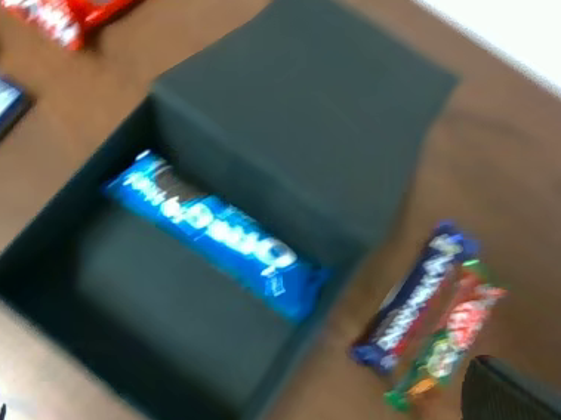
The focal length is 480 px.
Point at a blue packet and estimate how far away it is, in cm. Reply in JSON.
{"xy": [185, 212], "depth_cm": 36.5}
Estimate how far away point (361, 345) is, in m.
0.376
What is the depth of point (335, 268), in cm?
37.2
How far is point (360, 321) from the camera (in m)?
0.397
